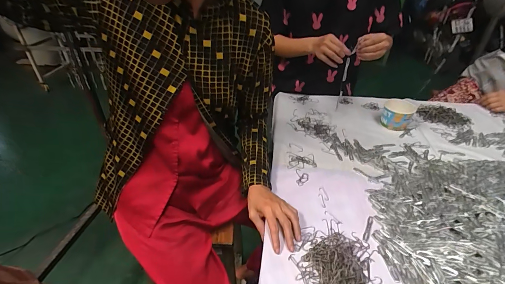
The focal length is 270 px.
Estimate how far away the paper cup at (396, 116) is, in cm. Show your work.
Edges: (381, 112), (415, 112)
Actual size ≈ 10.7 cm
Apparent size = 415 − 381 = 34 px
Distance = focal length × actual size / apparent size = 270 × 10.7 / 34 = 85.0 cm
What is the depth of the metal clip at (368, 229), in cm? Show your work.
Edges: (371, 216), (364, 241)
Actual size ≈ 5.3 cm
Apparent size = √((371 − 364)² + (241 − 216)²) = 26 px
Distance = focal length × actual size / apparent size = 270 × 5.3 / 26 = 55.0 cm
